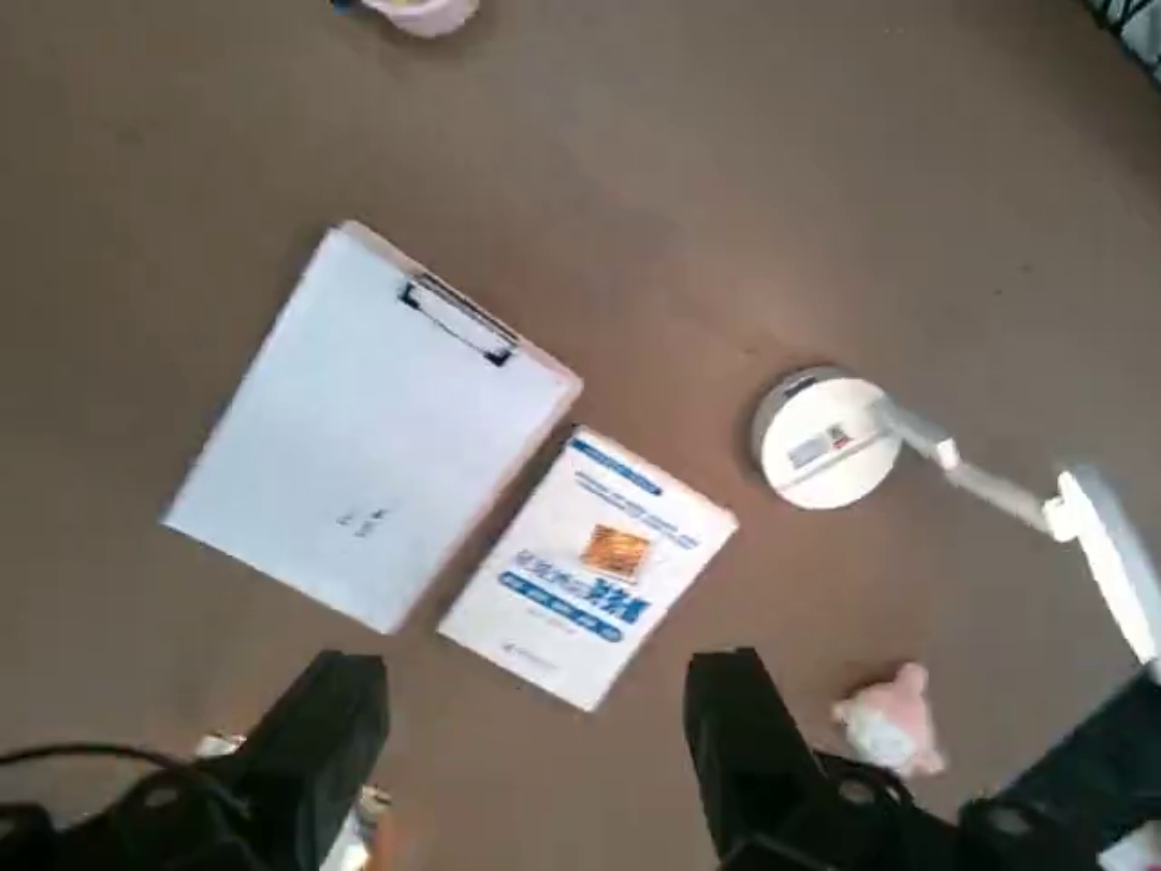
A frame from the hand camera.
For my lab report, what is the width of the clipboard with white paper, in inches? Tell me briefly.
Around 8.7 inches, I'd say.
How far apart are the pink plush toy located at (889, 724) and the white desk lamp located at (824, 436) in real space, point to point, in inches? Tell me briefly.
~12.1 inches
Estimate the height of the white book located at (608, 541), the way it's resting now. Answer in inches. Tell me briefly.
It's 0.7 inches tall.
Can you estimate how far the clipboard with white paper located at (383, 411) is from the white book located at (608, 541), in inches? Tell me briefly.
About 8.8 inches.
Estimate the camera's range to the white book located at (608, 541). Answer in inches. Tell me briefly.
Approximately 24.5 inches.
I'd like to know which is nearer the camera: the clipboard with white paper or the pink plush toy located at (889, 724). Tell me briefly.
The clipboard with white paper is nearer.
